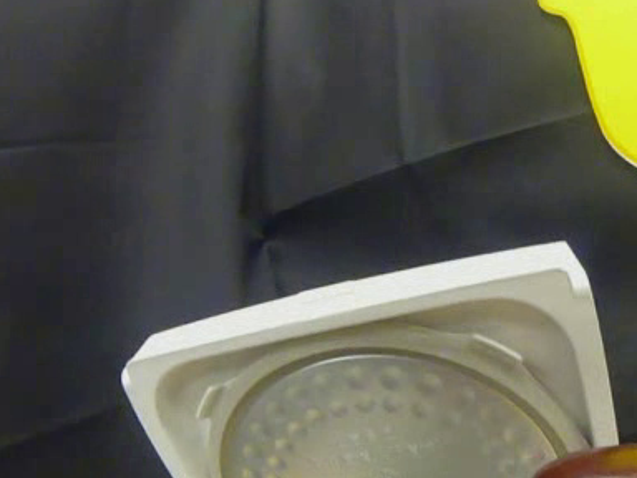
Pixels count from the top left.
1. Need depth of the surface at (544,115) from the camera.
The scene depth at the surface at (544,115) is 51.8 cm.
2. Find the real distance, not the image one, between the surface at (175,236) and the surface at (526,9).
distance from the surface at (175,236) to the surface at (526,9) is roughly 60.1 cm
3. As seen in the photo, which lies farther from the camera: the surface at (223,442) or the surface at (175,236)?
Seen from the camera, of the surface at (223,442) and the surface at (175,236) the further one is the surface at (175,236).
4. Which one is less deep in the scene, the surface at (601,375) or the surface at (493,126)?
Of the surface at (493,126) and the surface at (601,375), the one nearer the lens is the surface at (601,375).
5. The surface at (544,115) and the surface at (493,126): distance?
Straight-line distance, the surface at (544,115) to the surface at (493,126): 6.1 cm.
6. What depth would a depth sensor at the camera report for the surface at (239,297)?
The distance from the camera to the surface at (239,297) is 82.4 cm.
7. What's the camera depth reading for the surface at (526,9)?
The distance between the camera and the surface at (526,9) comes out to 53.4 cm.
